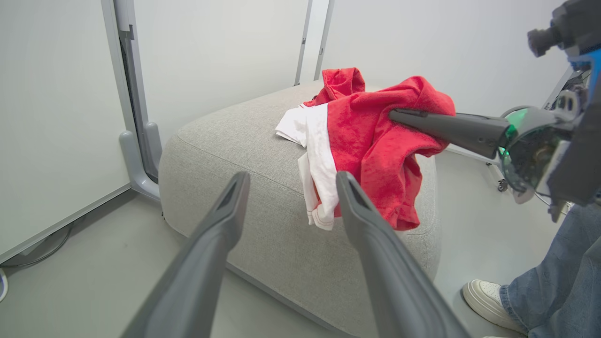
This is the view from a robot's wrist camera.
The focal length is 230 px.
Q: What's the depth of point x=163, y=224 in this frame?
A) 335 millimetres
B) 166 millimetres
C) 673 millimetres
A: C)
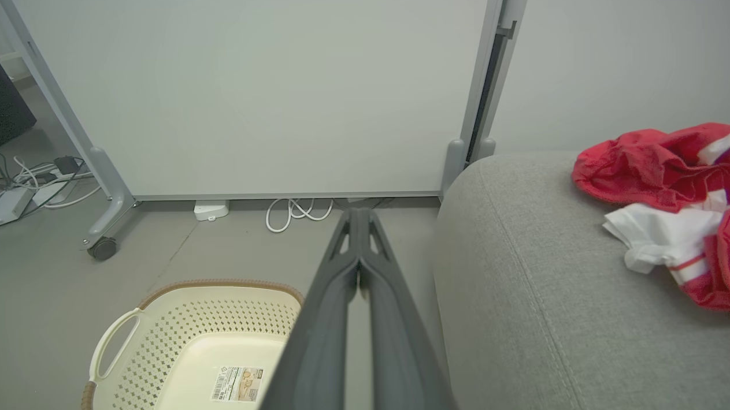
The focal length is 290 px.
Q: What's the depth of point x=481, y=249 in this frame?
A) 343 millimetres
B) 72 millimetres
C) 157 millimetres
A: A)
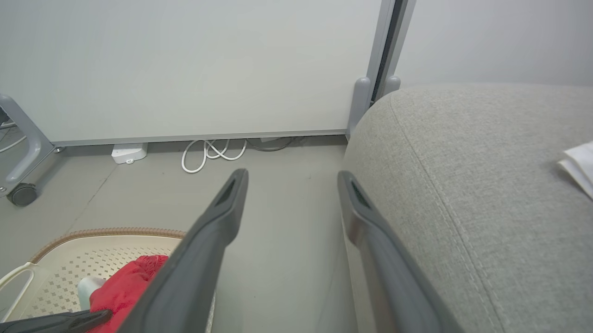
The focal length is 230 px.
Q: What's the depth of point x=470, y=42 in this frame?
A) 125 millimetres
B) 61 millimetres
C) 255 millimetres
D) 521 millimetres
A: D)
